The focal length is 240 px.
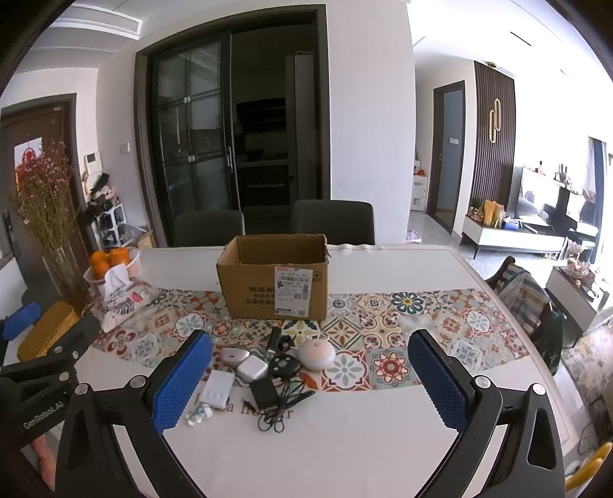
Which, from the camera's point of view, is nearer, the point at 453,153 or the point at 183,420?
the point at 183,420

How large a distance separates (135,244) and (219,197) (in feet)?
2.860

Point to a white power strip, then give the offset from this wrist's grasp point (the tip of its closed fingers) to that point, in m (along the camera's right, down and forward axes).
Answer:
(217,389), offset (-0.166, 0.187, 0.227)

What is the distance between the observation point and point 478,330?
1.511 feet

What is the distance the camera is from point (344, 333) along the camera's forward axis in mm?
499

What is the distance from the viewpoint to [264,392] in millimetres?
351

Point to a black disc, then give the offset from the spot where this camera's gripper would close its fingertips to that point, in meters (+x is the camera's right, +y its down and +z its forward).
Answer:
(284, 363), offset (-0.046, 0.145, 0.273)

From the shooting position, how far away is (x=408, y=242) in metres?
1.973

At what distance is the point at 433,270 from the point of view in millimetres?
706

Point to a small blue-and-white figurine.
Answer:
[199,413]

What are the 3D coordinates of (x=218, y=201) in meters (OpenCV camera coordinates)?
(-0.749, -0.511, 1.794)

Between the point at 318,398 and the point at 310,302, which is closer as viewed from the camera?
the point at 318,398

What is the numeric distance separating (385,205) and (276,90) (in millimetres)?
2360

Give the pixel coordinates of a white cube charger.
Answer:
(251, 368)

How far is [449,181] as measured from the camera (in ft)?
10.288

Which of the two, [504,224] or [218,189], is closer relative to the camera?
[218,189]

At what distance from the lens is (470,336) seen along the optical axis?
45.0cm

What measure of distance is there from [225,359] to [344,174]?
143.8cm

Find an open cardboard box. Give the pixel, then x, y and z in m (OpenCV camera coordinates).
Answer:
(274, 283), at (-0.073, 0.040, 0.485)

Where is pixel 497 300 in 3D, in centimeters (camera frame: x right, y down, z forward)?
(56.4, 11.0, 54.1)

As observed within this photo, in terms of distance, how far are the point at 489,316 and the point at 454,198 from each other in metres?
3.435

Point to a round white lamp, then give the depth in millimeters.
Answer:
[316,354], 414 millimeters

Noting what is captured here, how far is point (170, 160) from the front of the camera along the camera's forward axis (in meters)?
1.594
